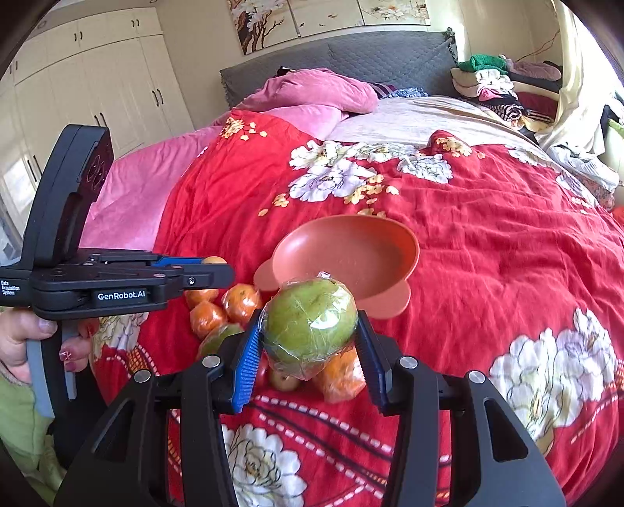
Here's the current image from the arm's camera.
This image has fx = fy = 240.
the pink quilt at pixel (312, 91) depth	30 in
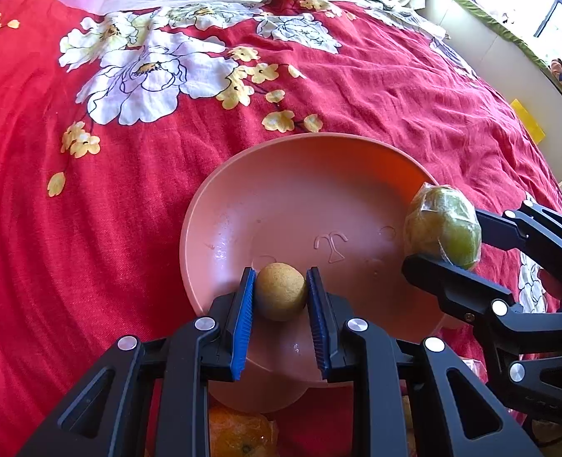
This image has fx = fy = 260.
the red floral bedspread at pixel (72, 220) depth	4 in
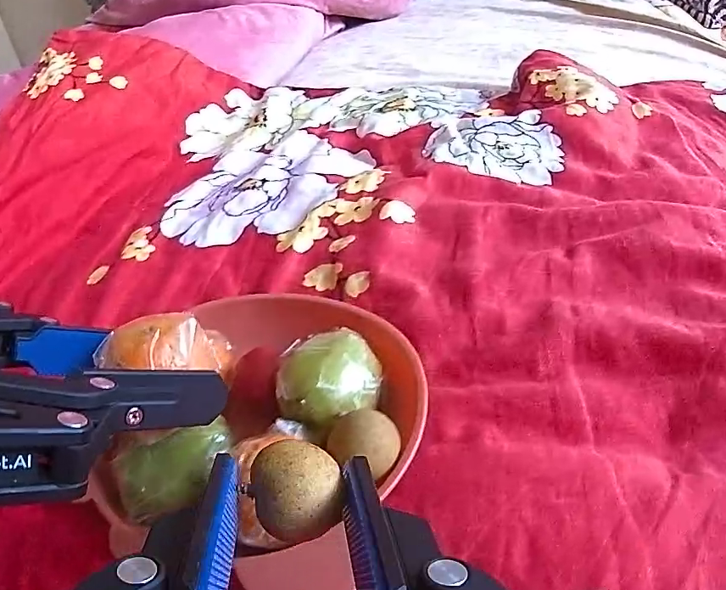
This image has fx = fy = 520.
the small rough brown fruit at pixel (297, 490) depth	4 in
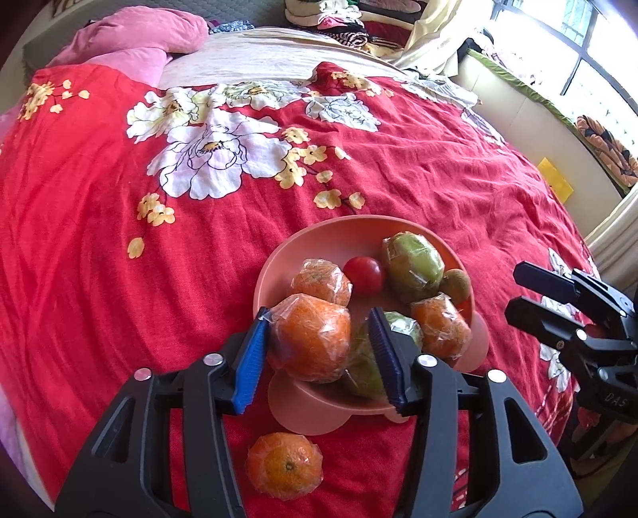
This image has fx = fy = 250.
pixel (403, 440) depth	5 in
